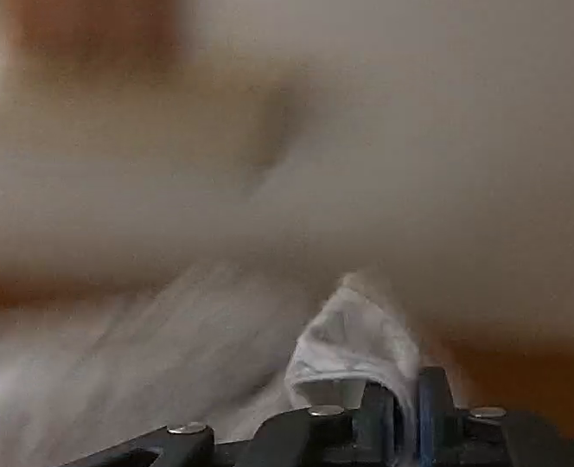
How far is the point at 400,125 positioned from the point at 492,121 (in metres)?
0.03

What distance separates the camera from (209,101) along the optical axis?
18.3 centimetres

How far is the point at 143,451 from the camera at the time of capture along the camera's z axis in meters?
0.08

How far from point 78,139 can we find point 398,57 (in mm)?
103

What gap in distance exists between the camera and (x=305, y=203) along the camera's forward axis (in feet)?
0.74

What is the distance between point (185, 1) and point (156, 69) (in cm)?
2.4

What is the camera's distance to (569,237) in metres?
0.22

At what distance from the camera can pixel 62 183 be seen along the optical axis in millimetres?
242

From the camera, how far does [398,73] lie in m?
0.20

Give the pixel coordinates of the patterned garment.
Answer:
[343,342]

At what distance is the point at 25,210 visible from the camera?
25.2cm

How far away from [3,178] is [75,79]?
0.08 metres

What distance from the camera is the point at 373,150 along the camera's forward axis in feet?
0.69

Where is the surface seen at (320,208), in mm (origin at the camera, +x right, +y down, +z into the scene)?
(12, -9, 226)

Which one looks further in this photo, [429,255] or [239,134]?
[429,255]

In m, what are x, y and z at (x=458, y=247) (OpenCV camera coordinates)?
(0.061, 0.005, 0.225)

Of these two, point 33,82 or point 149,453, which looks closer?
point 149,453

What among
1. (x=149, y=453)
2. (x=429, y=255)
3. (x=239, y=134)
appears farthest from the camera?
(x=429, y=255)
